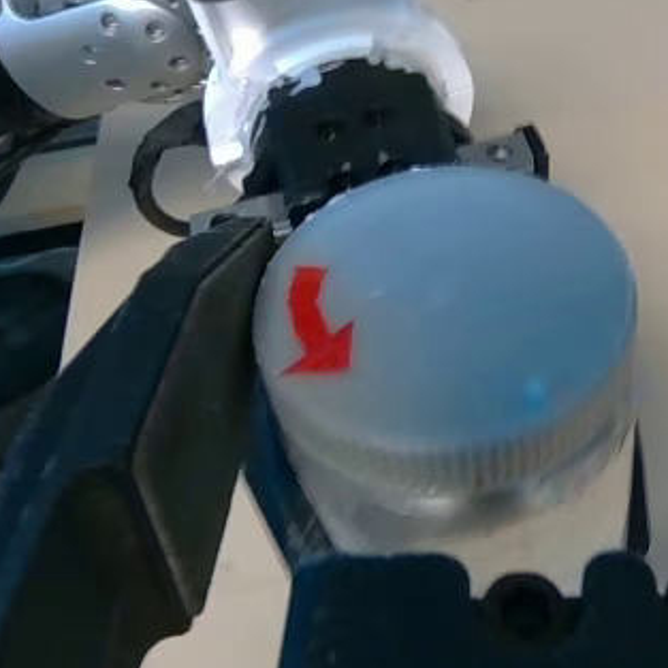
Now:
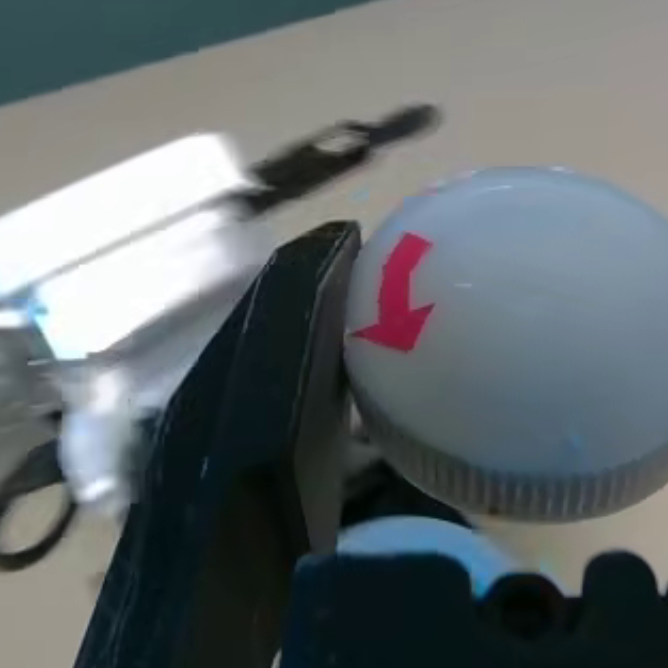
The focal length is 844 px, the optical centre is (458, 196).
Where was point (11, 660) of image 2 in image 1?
hidden
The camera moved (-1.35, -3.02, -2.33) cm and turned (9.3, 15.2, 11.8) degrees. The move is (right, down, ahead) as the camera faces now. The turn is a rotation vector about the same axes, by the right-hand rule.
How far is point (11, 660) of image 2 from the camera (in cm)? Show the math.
Same point in image 1: hidden, so can't triangulate
Estimated depth ≈ 33.2 cm
